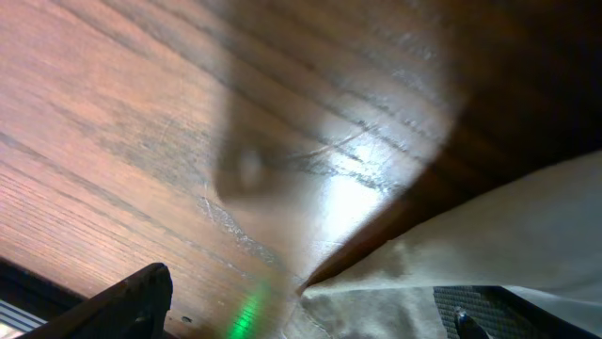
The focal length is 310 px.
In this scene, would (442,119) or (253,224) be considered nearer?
(442,119)

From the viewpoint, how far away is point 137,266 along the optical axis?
0.530ft

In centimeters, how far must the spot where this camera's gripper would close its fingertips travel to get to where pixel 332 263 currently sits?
2.5

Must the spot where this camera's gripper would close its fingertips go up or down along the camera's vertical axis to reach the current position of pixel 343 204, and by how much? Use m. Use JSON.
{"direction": "up", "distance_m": 0.023}

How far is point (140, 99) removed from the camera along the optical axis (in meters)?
0.096

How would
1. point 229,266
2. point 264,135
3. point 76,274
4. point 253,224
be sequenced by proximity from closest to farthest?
point 264,135 < point 253,224 < point 229,266 < point 76,274

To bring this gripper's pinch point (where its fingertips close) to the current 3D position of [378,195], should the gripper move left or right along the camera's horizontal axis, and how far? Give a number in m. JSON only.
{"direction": "right", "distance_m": 0.024}

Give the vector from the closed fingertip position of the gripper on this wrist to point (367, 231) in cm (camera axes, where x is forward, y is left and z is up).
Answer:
(0.7, -2.2, 1.3)

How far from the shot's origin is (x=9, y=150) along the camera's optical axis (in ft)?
0.432

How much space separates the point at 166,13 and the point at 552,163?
0.103 m

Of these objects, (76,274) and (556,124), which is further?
(76,274)

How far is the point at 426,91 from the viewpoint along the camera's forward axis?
7.1cm

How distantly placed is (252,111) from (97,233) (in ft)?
0.398

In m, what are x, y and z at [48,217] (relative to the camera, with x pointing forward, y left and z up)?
(0.157, 0.133, -0.024)

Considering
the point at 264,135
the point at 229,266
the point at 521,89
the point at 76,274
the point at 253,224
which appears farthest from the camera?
the point at 76,274

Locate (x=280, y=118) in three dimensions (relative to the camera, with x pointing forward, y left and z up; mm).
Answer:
(86, 6, 15)

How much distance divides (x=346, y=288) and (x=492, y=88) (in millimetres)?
85

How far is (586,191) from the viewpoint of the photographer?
6.8 centimetres

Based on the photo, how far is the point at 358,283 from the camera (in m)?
0.113

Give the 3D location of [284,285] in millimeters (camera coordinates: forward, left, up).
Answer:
(135, 8, -51)

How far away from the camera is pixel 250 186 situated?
4.14 inches

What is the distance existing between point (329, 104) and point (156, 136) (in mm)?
62

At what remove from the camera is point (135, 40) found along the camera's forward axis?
0.084m

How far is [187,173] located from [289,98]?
51 mm

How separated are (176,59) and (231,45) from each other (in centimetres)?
1.8

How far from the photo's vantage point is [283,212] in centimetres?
10.8
